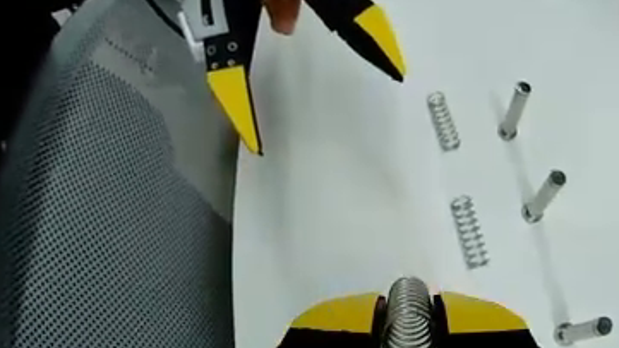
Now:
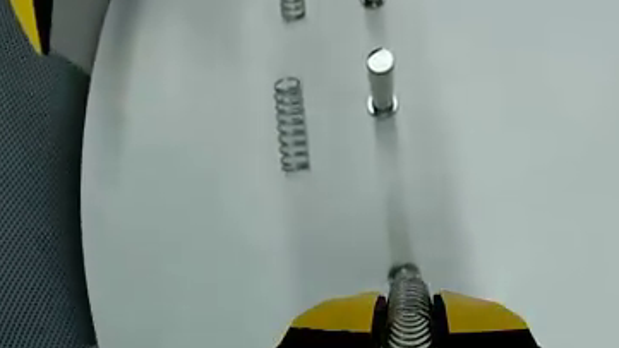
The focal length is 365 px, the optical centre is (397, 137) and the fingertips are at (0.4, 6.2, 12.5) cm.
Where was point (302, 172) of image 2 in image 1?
[481, 267]
